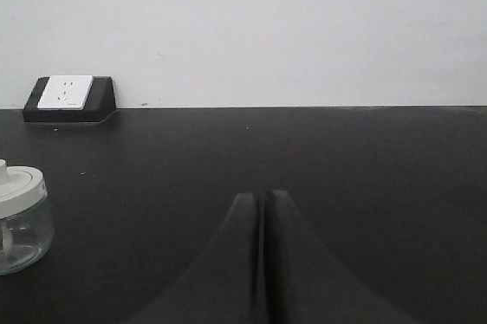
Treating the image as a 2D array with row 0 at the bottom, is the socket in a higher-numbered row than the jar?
yes

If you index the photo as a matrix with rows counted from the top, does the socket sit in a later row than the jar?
no

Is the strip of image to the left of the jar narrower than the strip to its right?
yes

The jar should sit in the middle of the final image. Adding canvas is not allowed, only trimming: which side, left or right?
right

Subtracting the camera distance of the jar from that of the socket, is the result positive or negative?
positive

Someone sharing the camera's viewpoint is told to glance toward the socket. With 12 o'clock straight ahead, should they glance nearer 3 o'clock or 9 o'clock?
9 o'clock

